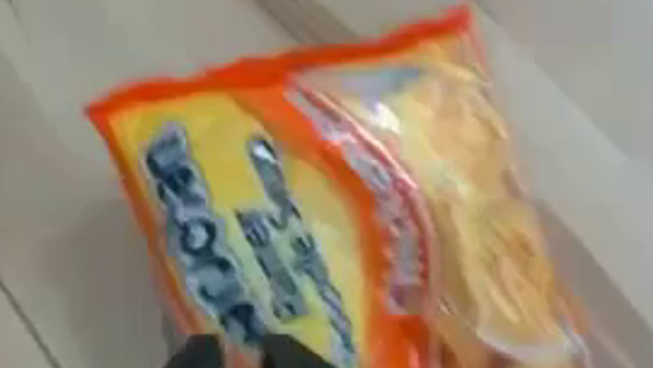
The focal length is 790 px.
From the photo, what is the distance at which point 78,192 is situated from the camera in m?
0.24

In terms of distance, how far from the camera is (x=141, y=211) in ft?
0.69

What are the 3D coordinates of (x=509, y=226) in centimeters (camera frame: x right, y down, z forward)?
(4.4, 1.1, 20.7)

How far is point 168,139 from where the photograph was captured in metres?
0.21

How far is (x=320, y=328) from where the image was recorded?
0.19 metres

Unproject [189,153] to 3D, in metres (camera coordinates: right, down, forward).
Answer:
(-0.037, -0.008, 0.207)

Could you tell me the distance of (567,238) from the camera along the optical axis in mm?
244

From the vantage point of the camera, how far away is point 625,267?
0.24 m

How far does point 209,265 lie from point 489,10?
132 millimetres

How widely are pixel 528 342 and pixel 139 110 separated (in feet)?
0.39

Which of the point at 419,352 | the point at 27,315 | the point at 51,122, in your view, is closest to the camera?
the point at 419,352

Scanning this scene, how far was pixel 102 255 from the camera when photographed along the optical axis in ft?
0.77

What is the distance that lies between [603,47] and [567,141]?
0.113ft

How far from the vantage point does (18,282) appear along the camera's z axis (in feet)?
0.75

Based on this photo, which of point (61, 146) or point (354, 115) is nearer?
point (354, 115)

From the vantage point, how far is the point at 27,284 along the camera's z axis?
0.750 feet

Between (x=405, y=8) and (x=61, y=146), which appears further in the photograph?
(x=405, y=8)

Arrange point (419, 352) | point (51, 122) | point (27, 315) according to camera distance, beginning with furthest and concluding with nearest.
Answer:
point (51, 122)
point (27, 315)
point (419, 352)

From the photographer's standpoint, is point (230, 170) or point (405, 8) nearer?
point (230, 170)

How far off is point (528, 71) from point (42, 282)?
0.16 metres

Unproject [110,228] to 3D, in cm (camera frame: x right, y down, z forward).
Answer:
(-6.7, 1.4, 23.6)

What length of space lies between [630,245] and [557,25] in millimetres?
73

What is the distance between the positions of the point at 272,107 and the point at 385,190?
0.04 m
